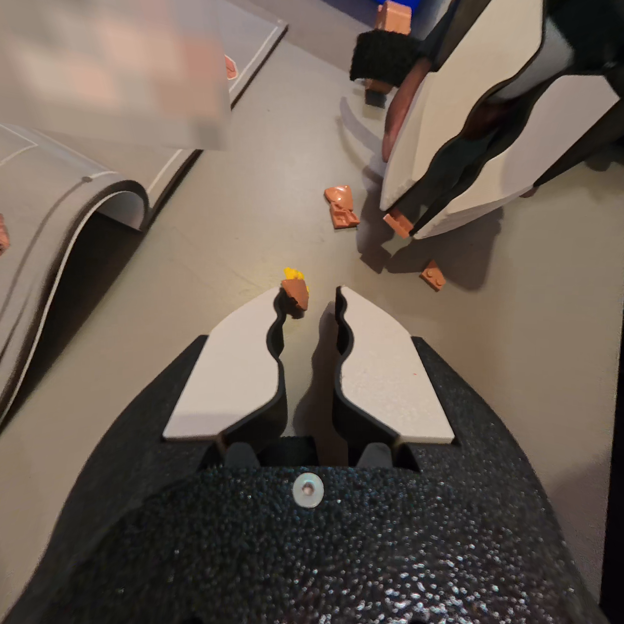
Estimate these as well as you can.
**Give me the range from the camera to the surface at column 30, row 155.
(A) 10.2 cm
(B) 5.4 cm**
A

**Camera distance of the grey table at column 236, row 236?
(A) 3.2 cm
(B) 7.0 cm
(C) 15.3 cm**
C

**Work out how much farther the surface at column 621, row 469 lies from the camera than the surface at column 18, row 402 does.
(A) 3.1 cm
(B) 5.4 cm
(C) 9.4 cm**
B

**the depth at the surface at column 498, row 157?
(A) 5.6 cm
(B) 11.7 cm**
B

**If you measured straight from the surface at column 18, row 402 to the grey table at column 236, row 236 with a ruler, what would you get?
(A) 12.5 cm
(B) 24.6 cm
(C) 95.4 cm
(D) 48.5 cm**
A

**Give me the depth of the surface at column 432, row 36.
(A) 6.1 cm
(B) 12.0 cm
(C) 23.5 cm
(D) 46.1 cm**
B

**Work out how far the surface at column 104, row 274 is from the camera's viewpoint.
(A) 8.4 cm
(B) 13.4 cm**
B

